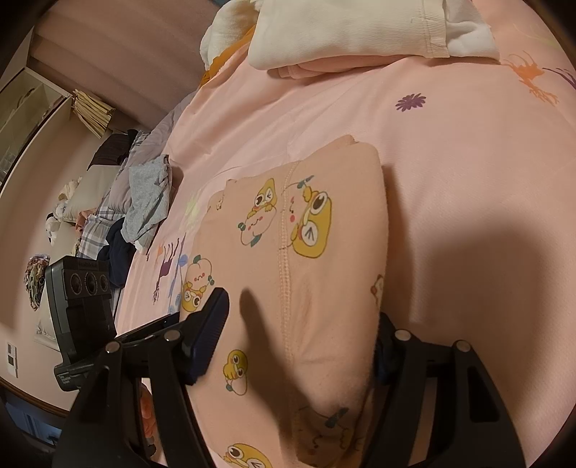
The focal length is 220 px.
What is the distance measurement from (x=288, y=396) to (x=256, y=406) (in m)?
0.025

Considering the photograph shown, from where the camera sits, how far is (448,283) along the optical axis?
0.248 ft

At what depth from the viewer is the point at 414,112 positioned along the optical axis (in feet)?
0.384

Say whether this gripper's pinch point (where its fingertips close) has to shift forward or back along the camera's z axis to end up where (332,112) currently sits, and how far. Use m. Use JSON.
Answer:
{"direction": "forward", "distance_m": 0.049}

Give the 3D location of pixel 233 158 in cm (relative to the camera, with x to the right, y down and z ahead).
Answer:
(-8.2, -11.3, 29.9)

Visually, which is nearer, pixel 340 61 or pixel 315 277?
pixel 315 277

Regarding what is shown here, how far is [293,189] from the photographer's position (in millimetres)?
125

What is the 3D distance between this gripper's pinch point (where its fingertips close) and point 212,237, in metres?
0.092

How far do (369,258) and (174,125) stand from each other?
46.73 inches

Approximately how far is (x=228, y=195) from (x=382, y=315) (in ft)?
0.519

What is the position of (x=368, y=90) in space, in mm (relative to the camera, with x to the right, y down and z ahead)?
(69, -128, 154)

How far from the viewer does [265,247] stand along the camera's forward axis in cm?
12.7

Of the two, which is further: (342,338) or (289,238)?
(289,238)

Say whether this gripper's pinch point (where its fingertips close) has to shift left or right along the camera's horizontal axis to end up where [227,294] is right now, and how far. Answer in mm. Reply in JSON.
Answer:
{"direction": "left", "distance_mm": 34}

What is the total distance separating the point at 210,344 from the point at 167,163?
0.537m

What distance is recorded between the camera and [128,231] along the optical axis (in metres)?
0.536

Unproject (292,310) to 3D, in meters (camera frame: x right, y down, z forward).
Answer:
(0.001, 0.034, 0.096)

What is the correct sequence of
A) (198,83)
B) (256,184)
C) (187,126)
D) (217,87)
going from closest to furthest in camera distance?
(256,184)
(217,87)
(187,126)
(198,83)

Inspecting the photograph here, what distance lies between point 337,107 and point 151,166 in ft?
1.792

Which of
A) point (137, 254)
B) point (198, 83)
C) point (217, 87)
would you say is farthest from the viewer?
point (198, 83)

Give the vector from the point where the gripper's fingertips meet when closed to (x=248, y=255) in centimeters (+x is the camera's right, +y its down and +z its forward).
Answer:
(-2.7, -2.4, 0.8)

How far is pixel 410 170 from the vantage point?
0.108 m

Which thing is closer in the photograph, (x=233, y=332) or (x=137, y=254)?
(x=233, y=332)

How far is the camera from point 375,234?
3.22 inches

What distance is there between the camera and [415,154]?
0.357 feet

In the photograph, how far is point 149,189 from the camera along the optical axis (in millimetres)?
502

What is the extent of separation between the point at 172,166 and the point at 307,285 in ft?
1.811
